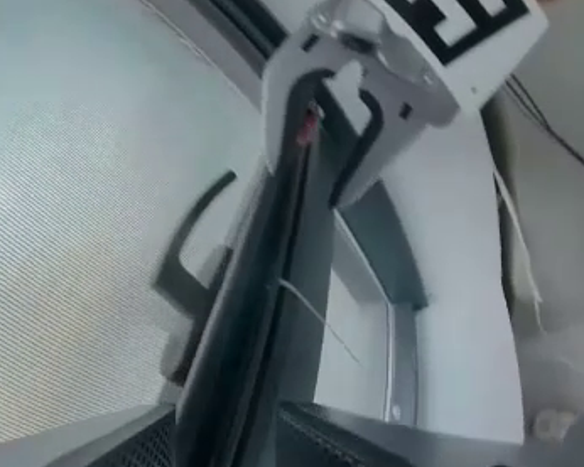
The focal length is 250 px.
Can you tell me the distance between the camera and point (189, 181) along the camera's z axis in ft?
0.830

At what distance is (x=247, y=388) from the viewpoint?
13.9 centimetres

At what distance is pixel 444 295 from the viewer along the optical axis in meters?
0.827

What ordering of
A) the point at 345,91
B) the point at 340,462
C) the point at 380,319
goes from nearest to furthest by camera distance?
1. the point at 340,462
2. the point at 345,91
3. the point at 380,319

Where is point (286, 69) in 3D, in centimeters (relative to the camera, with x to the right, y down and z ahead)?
(0.0, -10.0, 15.1)

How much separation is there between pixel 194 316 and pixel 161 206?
0.112 metres

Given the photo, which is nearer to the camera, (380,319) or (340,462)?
(340,462)

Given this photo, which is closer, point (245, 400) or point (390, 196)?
point (245, 400)

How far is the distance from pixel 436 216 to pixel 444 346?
1.366 feet

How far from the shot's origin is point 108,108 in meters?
0.203

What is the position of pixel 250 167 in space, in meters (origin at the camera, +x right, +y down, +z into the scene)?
(-0.055, -0.093, 0.358)

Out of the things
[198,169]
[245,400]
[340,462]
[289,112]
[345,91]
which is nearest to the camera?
[340,462]

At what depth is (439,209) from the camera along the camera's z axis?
62.9 centimetres

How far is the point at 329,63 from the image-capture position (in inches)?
5.72

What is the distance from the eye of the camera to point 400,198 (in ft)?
2.061

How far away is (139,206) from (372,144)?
18.8 cm

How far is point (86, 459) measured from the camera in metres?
0.035

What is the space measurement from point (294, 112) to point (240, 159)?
7.14 inches

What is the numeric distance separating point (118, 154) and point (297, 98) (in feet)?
0.523

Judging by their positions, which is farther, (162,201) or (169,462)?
(162,201)

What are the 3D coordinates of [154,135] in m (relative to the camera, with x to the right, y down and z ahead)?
(-0.134, -0.107, 0.235)

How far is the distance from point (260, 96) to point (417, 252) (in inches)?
22.52

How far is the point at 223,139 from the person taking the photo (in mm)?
330
